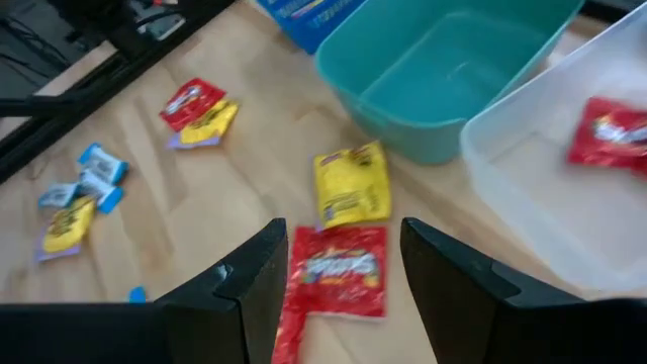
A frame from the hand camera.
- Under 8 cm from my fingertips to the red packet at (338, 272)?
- nope
